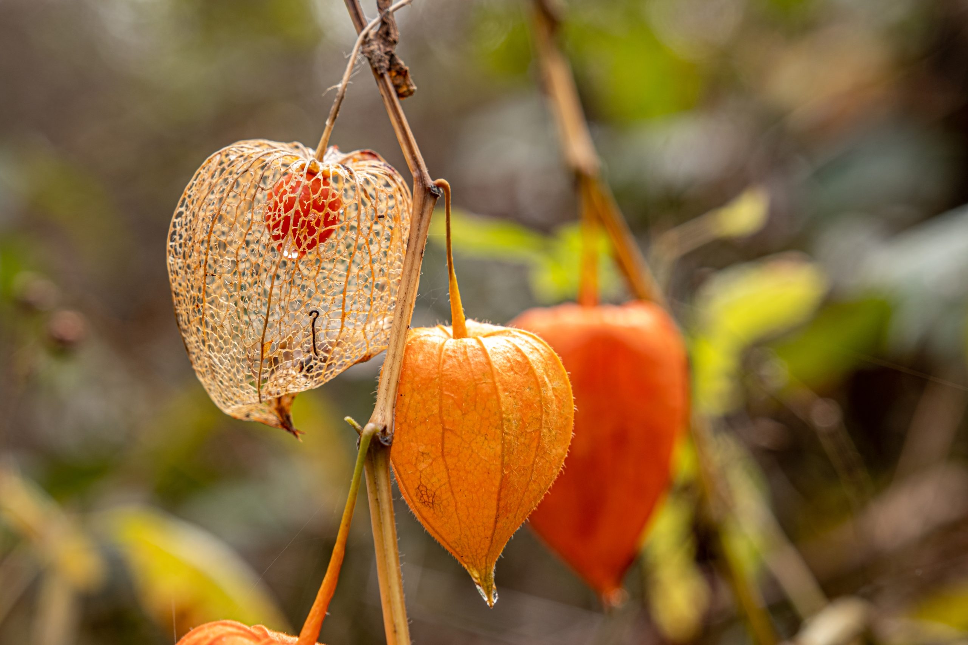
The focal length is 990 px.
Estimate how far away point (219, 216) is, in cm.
16.6
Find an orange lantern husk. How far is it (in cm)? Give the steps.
Location: (477, 431)
Endpoints: (448, 187), (486, 599)
Apparent size = √((486 - 448)² + (599 - 187)²) = 414 px
True size ≈ 6.4 cm
Distance = focal length × true size / apparent size = 990 × 6.4 / 414 = 15.3 cm
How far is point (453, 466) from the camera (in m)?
0.153
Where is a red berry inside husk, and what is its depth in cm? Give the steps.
Location: (302, 212)
Endpoints: (287, 255), (315, 173)
Apparent size = √((315 - 287)² + (255 - 173)²) = 87 px
True size ≈ 1.4 cm
Distance = focal length × true size / apparent size = 990 × 1.4 / 87 = 15.9 cm
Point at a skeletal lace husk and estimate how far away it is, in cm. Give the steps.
Location: (287, 279)
Endpoints: (228, 413), (333, 149)
Apparent size = √((333 - 228)² + (413 - 149)²) = 284 px
True size ≈ 4.7 cm
Distance = focal length × true size / apparent size = 990 × 4.7 / 284 = 16.4 cm
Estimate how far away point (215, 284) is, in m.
0.165
